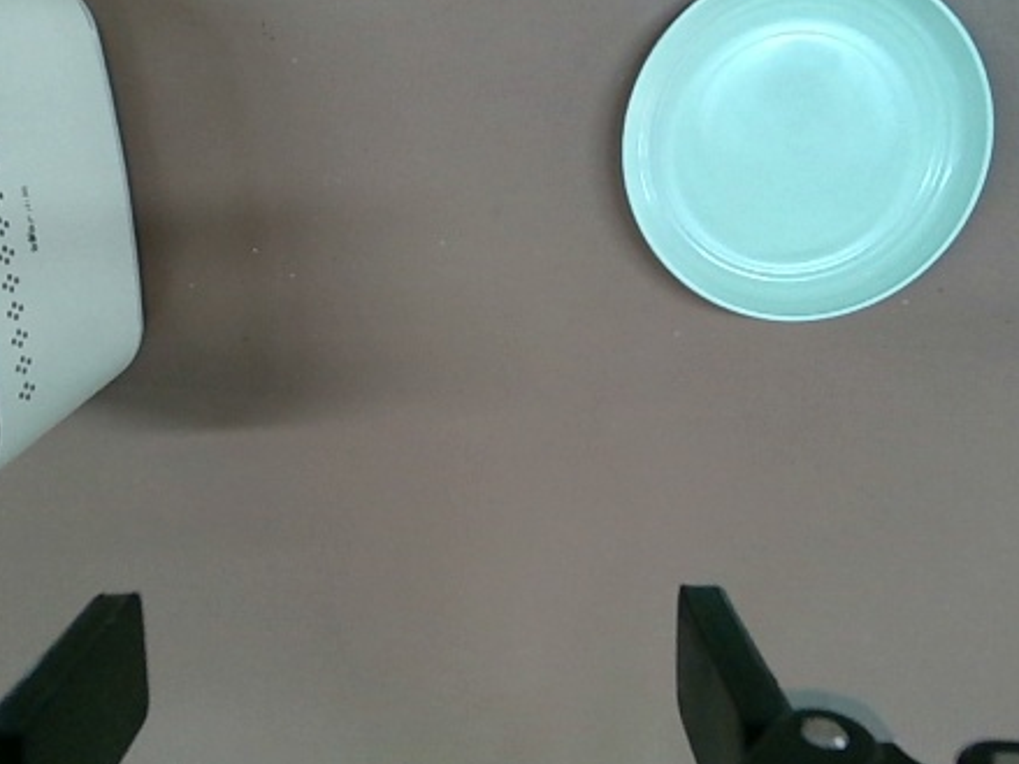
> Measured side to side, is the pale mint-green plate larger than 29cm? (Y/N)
N.
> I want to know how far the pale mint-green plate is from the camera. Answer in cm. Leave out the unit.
50.5
